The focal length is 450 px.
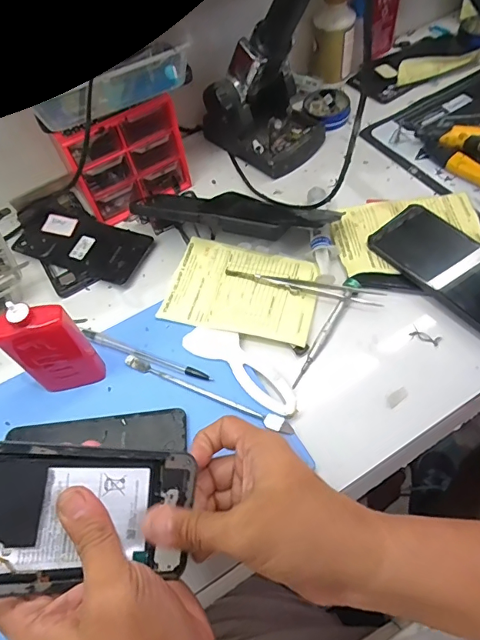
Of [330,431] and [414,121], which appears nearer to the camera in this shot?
[330,431]

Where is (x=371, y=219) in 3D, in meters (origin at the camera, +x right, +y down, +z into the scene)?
(0.144, -0.110, 0.498)

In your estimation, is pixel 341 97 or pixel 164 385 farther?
pixel 341 97

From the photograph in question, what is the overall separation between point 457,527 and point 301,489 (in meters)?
0.097

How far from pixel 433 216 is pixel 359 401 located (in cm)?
22.2

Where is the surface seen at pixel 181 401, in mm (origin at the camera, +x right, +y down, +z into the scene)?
(-52, 72, 403)

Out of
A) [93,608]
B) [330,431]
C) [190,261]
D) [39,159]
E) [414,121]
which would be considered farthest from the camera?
[414,121]

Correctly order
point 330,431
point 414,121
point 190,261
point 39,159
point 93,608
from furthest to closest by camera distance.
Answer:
1. point 414,121
2. point 39,159
3. point 190,261
4. point 330,431
5. point 93,608

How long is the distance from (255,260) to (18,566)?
34.0 cm

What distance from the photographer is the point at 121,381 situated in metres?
0.423

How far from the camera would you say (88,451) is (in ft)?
0.879

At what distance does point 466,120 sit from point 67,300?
0.546 m

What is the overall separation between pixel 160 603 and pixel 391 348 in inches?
11.34

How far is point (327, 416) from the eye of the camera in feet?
1.279

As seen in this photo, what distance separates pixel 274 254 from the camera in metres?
0.500

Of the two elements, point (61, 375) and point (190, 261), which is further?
point (190, 261)

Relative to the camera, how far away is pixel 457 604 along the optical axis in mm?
252

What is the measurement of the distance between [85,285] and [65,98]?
0.185 m

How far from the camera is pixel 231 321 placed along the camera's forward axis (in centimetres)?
44.4

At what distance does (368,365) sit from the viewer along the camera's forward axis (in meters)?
0.417

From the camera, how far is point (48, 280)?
19.88 inches

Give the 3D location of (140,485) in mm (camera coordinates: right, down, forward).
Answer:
(-62, 103, 284)

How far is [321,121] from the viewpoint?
60.0cm
